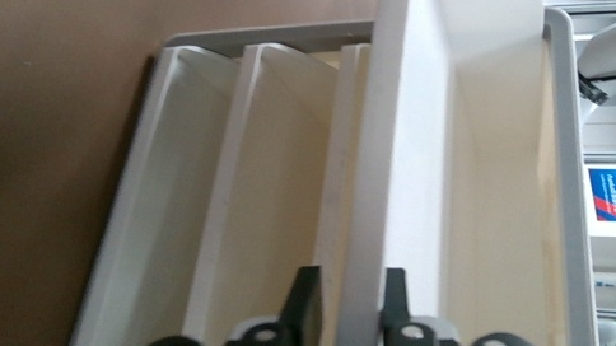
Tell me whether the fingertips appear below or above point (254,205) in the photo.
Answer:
below
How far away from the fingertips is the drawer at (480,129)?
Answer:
around 0.218 m
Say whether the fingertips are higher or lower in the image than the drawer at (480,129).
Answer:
lower
